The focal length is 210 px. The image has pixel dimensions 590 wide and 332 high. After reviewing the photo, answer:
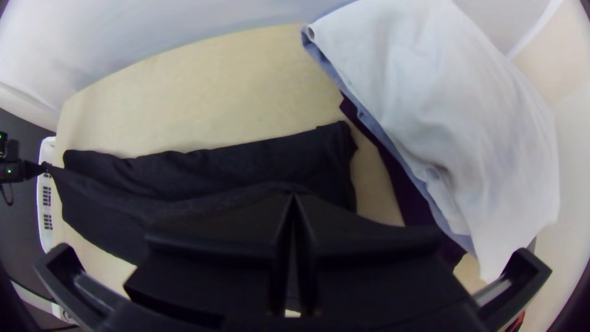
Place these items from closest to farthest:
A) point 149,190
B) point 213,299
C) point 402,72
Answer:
point 213,299 → point 402,72 → point 149,190

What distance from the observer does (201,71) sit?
27.6cm

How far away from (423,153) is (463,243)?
0.425 feet

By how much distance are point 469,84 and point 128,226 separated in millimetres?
440

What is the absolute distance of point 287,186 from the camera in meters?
0.20

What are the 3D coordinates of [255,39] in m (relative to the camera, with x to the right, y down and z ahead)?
(-0.058, -0.146, 0.275)

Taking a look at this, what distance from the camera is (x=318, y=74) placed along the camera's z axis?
24.6 centimetres

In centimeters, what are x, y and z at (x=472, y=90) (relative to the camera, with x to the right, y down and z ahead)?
(14.3, -4.1, 12.2)

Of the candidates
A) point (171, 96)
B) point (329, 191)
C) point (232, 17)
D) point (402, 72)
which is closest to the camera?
point (402, 72)

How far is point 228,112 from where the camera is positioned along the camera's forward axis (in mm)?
252

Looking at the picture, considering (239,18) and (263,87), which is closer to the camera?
(263,87)

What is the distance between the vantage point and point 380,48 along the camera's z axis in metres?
0.14

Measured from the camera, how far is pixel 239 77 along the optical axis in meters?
0.26

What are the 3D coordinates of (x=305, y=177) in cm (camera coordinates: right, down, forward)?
(1.0, 3.5, 20.3)

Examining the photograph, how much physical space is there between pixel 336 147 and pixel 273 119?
8.0 centimetres

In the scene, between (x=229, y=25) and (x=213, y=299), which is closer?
(x=213, y=299)

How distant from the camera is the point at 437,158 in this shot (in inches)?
4.69

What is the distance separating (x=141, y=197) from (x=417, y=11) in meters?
0.39

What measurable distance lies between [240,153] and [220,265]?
191 millimetres

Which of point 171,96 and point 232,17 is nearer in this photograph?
point 171,96

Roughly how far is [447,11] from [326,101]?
174 mm

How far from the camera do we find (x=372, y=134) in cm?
21.5

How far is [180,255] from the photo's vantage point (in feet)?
0.12
